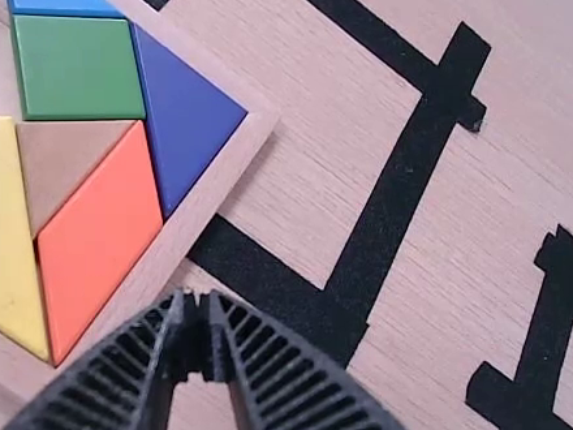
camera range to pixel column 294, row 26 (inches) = 9.2
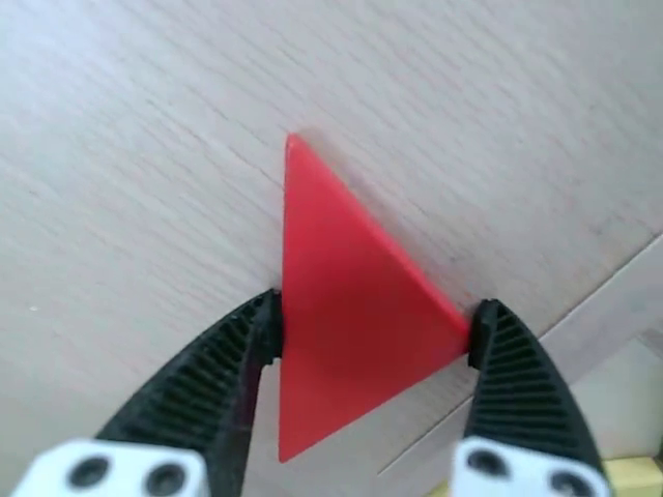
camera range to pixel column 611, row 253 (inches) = 4.3
